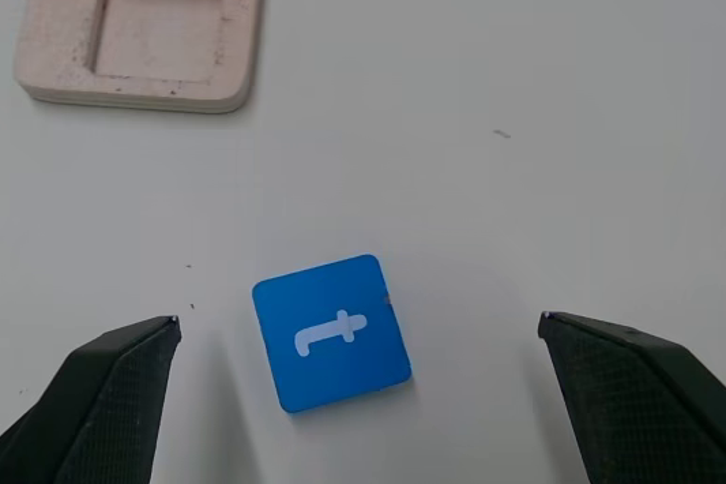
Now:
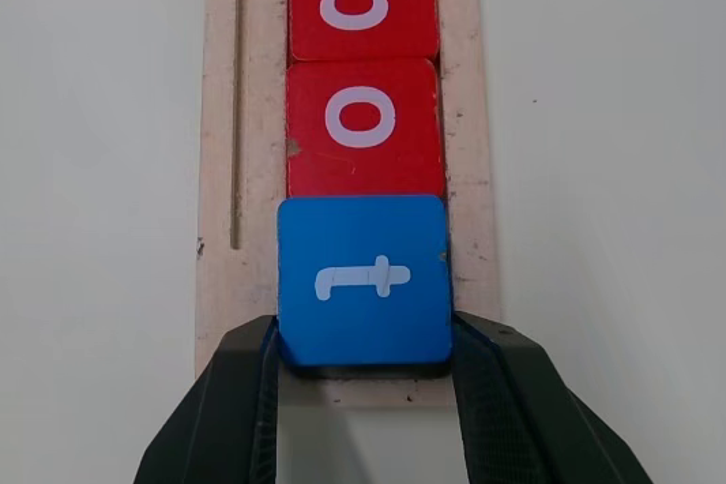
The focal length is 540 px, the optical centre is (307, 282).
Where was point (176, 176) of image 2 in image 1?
out of view
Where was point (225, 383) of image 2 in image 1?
on the gripper
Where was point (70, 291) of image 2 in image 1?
out of view
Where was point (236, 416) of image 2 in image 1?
on the gripper
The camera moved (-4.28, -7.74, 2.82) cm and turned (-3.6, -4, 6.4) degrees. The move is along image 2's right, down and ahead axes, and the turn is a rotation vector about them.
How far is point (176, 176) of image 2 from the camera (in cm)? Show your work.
Same point in image 1: out of view, so can't triangulate
Depth ≈ 12.3 cm
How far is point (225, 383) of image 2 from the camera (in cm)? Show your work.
Same point in image 1: it moves with the camera, so can't triangulate
Depth ≈ 7.3 cm
